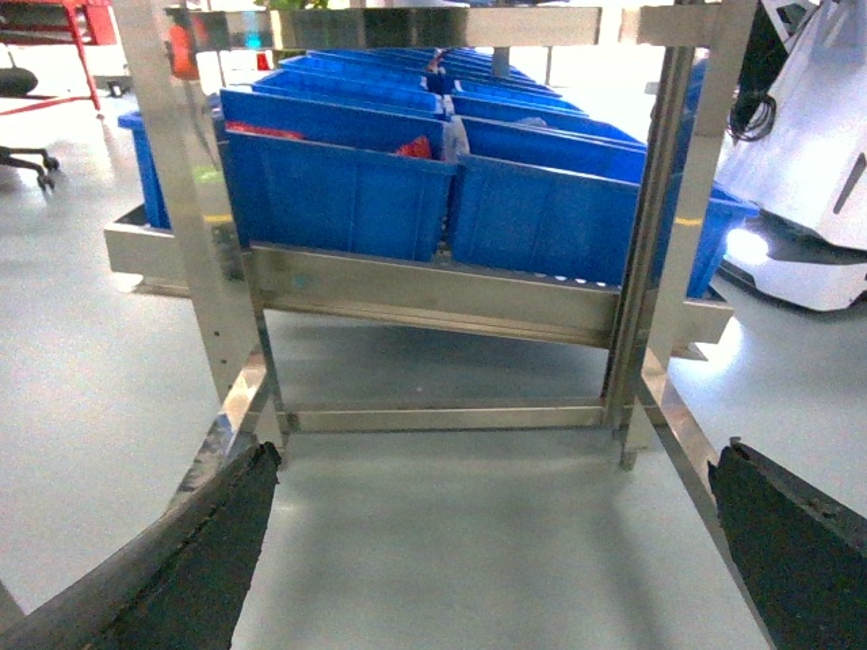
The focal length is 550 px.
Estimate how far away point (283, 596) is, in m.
0.692
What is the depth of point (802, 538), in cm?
7.6
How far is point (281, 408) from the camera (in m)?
0.842
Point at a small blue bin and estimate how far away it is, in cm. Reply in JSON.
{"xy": [152, 206], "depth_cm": 82.3}
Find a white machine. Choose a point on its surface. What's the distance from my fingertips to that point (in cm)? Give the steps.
Where the fingertips would meet: at (490, 459), depth ≈ 10.1 cm
White machine: at (820, 121), depth ≈ 132.5 cm
Ahead = object depth - fingertip depth = 132.5 - 10.1 = 122.4 cm
Right of the fingertips ≈ 92.0 cm
Down from the fingertips ≈ -55.3 cm
Distance = √(ahead² + right² + down²) = √(122.4² + 92.0² + (-55.3)²) = 162.8 cm
